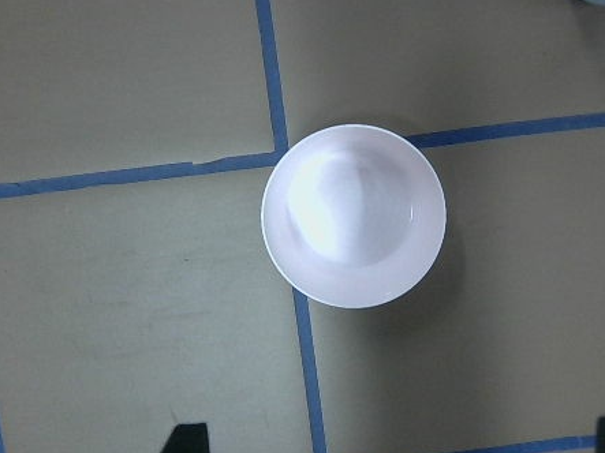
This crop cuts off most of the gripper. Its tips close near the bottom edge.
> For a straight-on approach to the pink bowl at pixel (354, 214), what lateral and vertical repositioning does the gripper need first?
1.1 centimeters to the left, 1.9 centimeters up
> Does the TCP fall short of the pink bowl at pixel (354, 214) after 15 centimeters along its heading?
Yes
